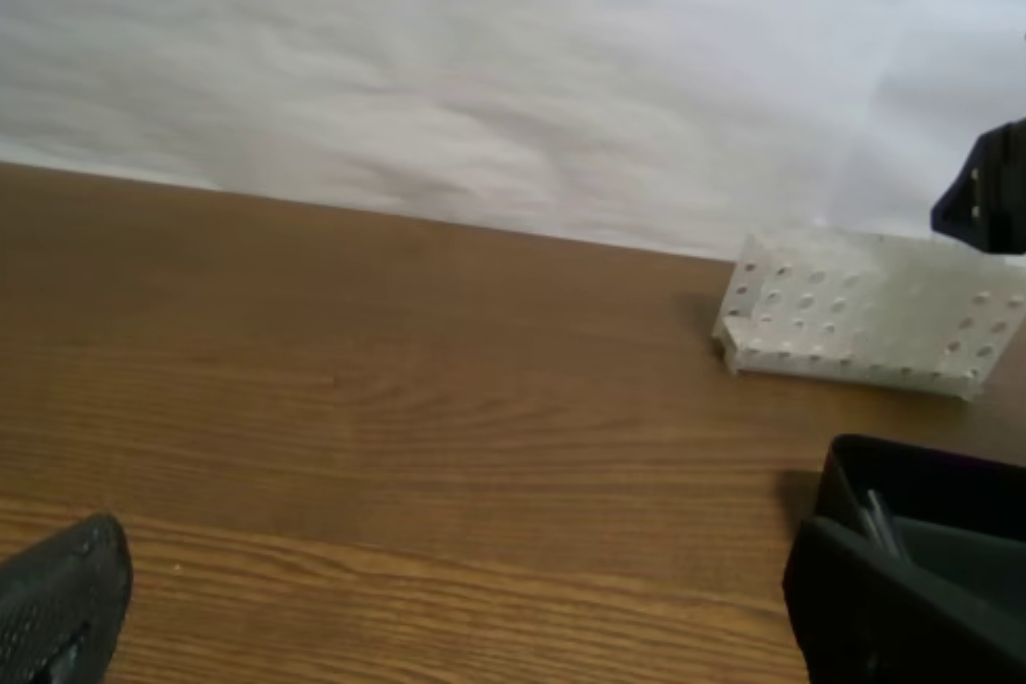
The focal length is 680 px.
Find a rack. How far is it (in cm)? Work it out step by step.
Location: (874, 313)
Opposite edges: (870, 384), (887, 237)
Apparent size = √((887 − 870)² + (384 − 237)²) = 148 px
True size ≈ 10.4 cm
Depth = focal length × true size / apparent size = 680 × 10.4 / 148 = 47.8 cm
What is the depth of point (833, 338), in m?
0.47
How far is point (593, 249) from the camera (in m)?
0.63
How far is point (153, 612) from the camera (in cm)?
27.1
